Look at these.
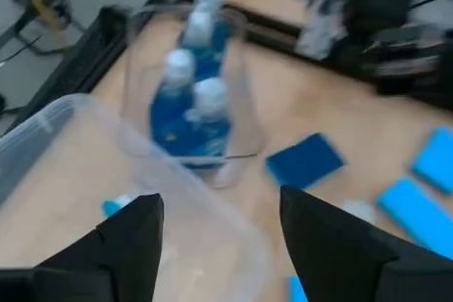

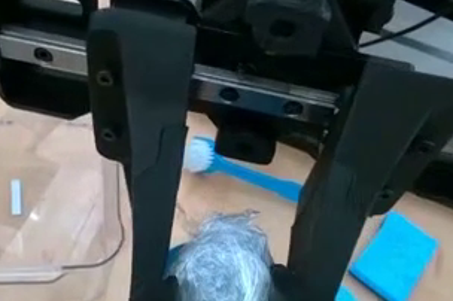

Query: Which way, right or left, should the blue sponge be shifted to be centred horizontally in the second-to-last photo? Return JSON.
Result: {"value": "left"}
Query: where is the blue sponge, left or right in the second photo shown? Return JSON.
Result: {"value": "right"}
